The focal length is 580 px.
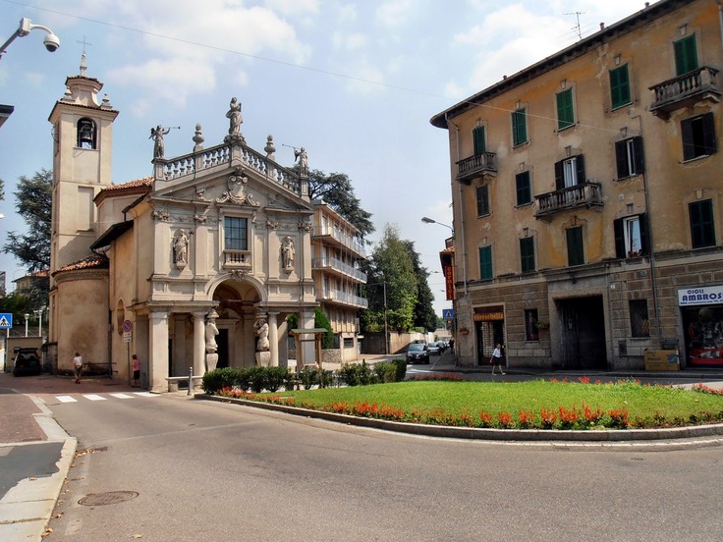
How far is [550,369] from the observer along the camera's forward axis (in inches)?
1132

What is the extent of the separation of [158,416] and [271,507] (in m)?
11.6

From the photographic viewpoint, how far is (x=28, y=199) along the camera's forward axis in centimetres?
5305

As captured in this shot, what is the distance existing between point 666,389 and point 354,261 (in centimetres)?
5417

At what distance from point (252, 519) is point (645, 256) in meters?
23.1

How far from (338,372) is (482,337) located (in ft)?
47.8

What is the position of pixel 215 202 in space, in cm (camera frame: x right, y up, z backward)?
(-774, 363, -3117)

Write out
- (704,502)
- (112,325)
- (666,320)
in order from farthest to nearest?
(112,325), (666,320), (704,502)

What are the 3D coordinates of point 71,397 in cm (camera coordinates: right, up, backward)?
(-1268, -552, -2573)

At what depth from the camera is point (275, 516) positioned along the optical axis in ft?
21.5

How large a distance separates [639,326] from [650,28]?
12979 mm

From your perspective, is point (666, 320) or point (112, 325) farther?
point (112, 325)

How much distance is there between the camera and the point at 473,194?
1342 inches

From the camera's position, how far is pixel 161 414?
17.9 metres

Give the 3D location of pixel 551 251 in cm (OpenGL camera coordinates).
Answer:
(958, 97, -2920)

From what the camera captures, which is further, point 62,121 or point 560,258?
point 62,121

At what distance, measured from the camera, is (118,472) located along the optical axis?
9.64 m

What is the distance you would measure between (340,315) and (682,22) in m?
42.5

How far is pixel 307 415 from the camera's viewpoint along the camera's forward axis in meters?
15.1

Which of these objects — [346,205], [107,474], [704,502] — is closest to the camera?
[704,502]

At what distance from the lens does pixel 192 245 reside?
99.6 ft

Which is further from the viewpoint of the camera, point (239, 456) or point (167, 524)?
point (239, 456)

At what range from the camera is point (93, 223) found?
43.4 m
